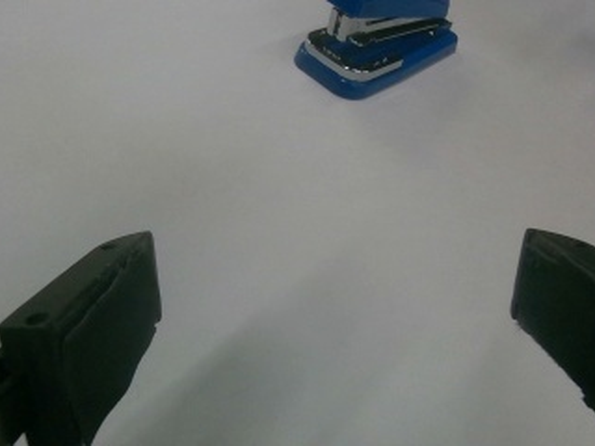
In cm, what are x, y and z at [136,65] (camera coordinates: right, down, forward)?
(-9.2, -9.0, 22.8)

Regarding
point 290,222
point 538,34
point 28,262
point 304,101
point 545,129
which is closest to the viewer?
point 28,262

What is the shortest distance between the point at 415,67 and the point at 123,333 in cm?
26.3

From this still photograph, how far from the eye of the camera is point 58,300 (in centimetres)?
6.4

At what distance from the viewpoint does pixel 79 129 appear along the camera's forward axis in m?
0.190

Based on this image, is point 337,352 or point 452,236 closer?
point 337,352

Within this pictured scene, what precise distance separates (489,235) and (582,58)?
268 mm

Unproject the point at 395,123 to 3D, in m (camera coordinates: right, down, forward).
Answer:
(0.058, -0.059, 0.240)

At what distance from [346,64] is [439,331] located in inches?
6.42

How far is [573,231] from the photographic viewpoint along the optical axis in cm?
20.9

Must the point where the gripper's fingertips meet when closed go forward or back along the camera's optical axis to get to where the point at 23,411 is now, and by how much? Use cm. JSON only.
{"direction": "back", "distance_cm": 5.4}

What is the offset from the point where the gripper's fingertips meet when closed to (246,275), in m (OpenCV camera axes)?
(-0.030, 0.014, 0.046)

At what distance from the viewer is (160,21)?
10.34 inches

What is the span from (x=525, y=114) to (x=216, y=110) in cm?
20.8

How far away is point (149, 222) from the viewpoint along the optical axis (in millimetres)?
166

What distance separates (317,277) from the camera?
0.163 metres

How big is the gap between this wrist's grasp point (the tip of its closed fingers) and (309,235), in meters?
0.064

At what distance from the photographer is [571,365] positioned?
77mm

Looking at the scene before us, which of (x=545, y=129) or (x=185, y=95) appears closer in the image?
(x=185, y=95)

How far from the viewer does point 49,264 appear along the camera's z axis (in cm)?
14.5

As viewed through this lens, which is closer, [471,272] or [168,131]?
[471,272]

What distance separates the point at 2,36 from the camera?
22.3 centimetres

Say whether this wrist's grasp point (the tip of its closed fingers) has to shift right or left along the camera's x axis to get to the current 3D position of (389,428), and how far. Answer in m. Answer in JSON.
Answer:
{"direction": "right", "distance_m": 0.021}

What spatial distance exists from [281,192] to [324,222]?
25 mm

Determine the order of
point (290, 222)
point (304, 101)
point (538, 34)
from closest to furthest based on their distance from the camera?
point (290, 222) < point (304, 101) < point (538, 34)

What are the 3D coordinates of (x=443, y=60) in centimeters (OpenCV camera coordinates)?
(10.9, -12.2, 30.1)

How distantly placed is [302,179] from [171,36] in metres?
0.140
